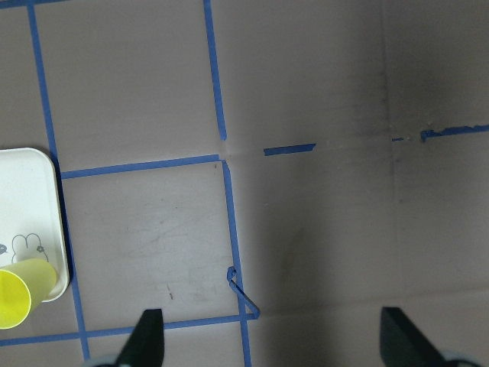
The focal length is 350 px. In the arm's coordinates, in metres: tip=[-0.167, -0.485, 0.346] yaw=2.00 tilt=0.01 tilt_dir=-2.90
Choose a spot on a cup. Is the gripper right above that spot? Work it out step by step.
Cup: pixel (27, 280)
Where the gripper would land: (254, 201)
Error right in the image ≈ -0.286 m
Error up in the image ≈ -0.087 m
Image right, in the arm's axes = (cos(yaw), sin(yaw)) = (cos(2.00), sin(2.00)) = (-0.416, 0.909)
Image up, in the arm's axes = (-sin(yaw), cos(yaw)) = (-0.909, -0.416)
Move = error right × image right + error up × image up = -0.286 × (-0.416, 0.909) + (-0.087) × (-0.909, -0.416) = (0.198, -0.224) m
New position = tip + move = (-0.167, -0.485) + (0.198, -0.224) = (0.031, -0.709) m
Length of the move = √(0.198² + (-0.224)²) = 0.299 m
Lined up (within 0.02 m)? 0.299 ≥ 0.02, so no
